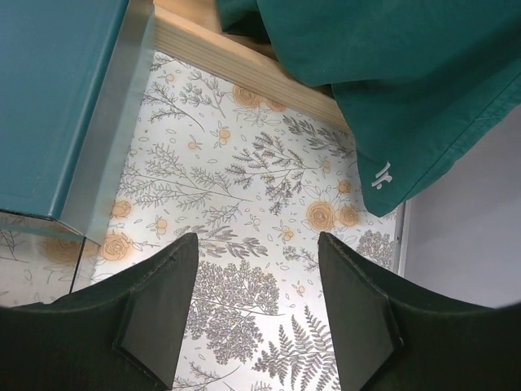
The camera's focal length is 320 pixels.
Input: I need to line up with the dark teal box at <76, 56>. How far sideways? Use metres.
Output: Left 0.112 m
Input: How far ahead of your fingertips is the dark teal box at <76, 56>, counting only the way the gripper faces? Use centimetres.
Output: 10.9 cm
